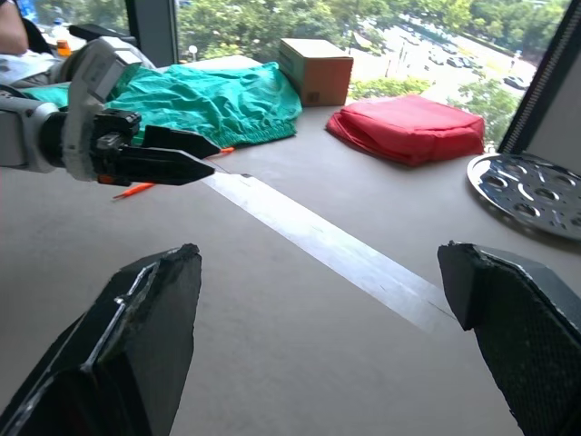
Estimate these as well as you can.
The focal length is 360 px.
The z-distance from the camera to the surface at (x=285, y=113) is 24.0 in.
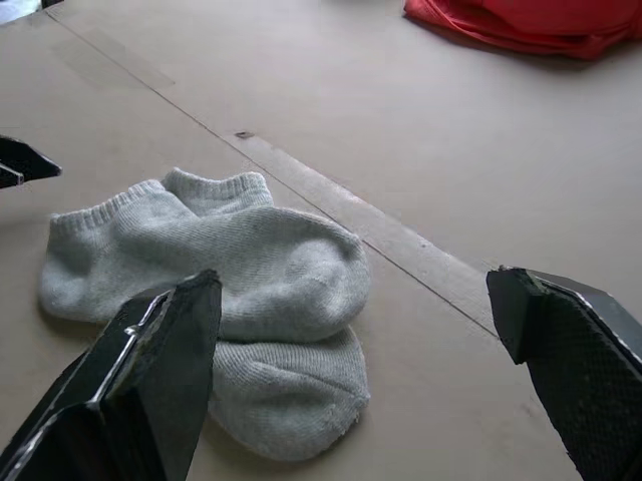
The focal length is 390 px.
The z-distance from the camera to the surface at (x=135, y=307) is 2.9 in.
